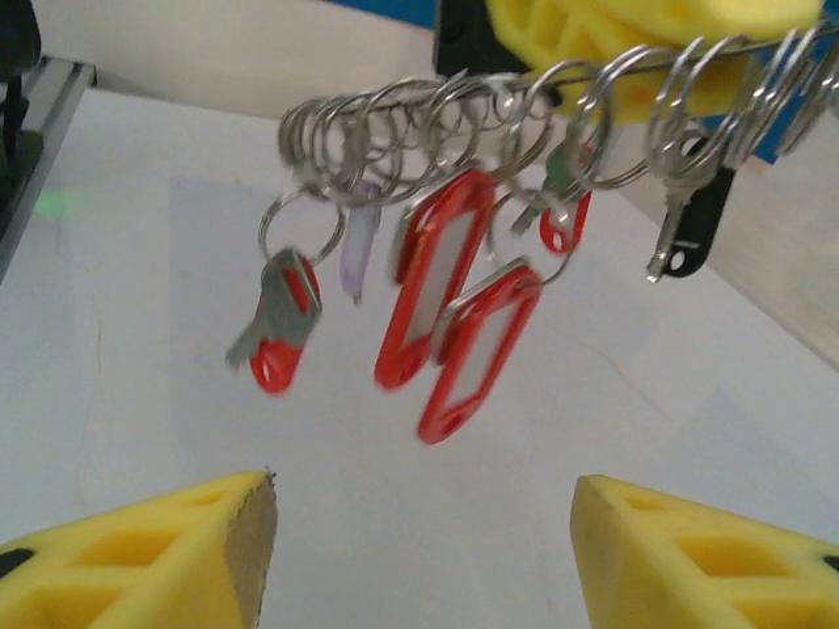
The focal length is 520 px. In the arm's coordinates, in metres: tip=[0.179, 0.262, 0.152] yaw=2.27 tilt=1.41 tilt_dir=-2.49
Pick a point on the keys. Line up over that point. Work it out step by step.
Keys: at (431, 277)
Going straight down, the gripper lands: below the image
Gap right in the image ~ -0.010 m
Gap up in the image ~ 0.020 m
Image right, in the arm's axes = (cos(yaw), sin(yaw)) = (cos(2.27), sin(2.27)) = (-0.644, 0.765)
Image up, in the arm's axes = (-sin(yaw), cos(yaw)) = (-0.765, -0.644)
Move = gap right * image right + gap up * image up = -0.010 * (-0.644, 0.765) + 0.020 * (-0.765, -0.644) = (-0.009, -0.021) m
Target = tip + move = (0.179, 0.262) + (-0.009, -0.021) = (0.170, 0.241) m
Distance to move = sqrt((-0.009)**2 + (-0.021)**2) = 0.023 m
Already lined up (within 0.02 m)? 0.023 >= 0.02, so no
